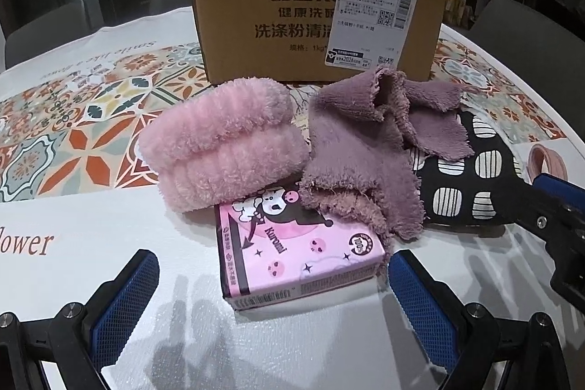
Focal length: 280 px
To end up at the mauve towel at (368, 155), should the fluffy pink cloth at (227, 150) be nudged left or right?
Right.
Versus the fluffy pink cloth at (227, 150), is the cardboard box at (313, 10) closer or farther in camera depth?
Farther.
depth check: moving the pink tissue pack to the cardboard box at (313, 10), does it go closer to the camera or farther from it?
Farther.
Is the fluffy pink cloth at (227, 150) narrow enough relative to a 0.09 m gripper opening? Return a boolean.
True
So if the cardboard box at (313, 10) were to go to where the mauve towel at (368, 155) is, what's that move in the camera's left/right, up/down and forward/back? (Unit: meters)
Right by 0.017 m, down by 0.127 m and back by 0.060 m.
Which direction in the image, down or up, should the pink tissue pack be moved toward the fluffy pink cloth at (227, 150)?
Up.
